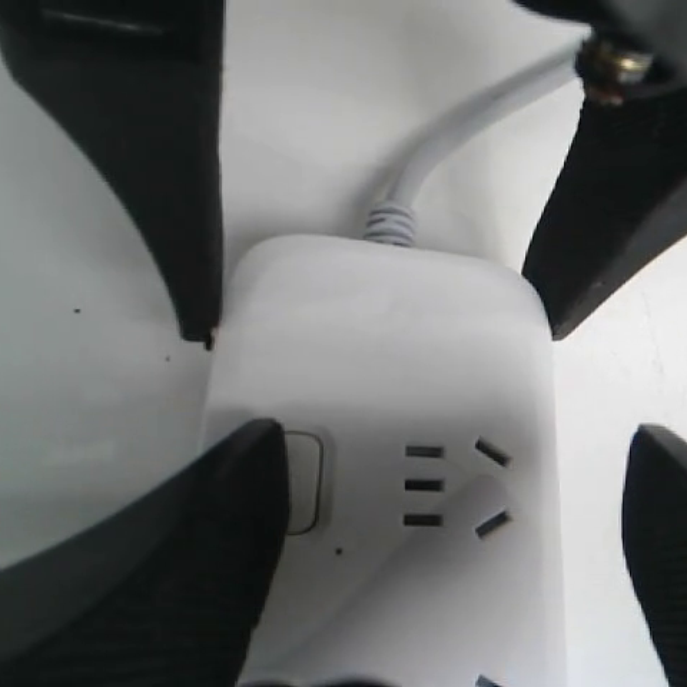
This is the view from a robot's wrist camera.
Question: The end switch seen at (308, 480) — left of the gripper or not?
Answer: Yes.

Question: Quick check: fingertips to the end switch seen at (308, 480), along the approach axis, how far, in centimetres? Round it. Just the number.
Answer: 1

